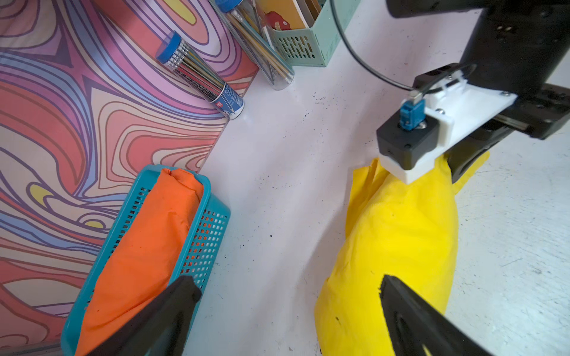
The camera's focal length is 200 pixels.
- What is the depth value of the point at <347, 336> (centimetres)?
- 20.3 cm
- Guess how far the point at <162, 324> is from the lens. Give it in centimetres.
- 7.5 cm
- Roughly how far is the point at <70, 31> from the point at <433, 120> in the actual scene (centimetres)?
- 54.2 cm
- Which is closest to the camera between the point at <448, 262> and the point at <204, 100>?
- the point at <448, 262>
